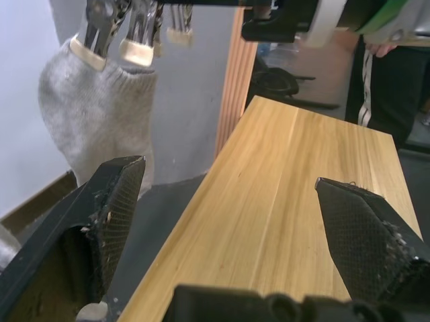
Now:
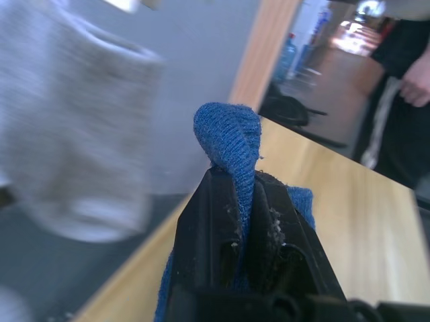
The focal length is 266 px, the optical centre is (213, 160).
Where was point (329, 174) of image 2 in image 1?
[319, 135]
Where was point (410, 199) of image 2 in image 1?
[392, 143]
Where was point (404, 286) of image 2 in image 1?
hidden
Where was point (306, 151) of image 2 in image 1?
[297, 120]
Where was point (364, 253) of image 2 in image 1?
hidden
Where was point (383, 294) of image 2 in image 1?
hidden
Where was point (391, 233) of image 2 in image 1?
[376, 173]
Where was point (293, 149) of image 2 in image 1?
[286, 120]
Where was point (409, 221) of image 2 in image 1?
[391, 161]
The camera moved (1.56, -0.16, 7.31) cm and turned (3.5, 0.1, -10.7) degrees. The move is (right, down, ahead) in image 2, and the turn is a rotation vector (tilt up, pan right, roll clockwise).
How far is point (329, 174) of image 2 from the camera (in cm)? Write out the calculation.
Match in image 1: (319, 135)
Lens distortion: small
Corrected for the turn = (319, 135) rotated by (-3.5, -0.1, 10.7) degrees = (320, 171)
Disparity in x = 320 − 329 = -9 px, too small to triangulate
Depth ≈ 39.4 cm
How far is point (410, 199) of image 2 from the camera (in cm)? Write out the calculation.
Match in image 1: (392, 143)
Lens distortion: too large to triangulate
Depth ≈ 41.9 cm
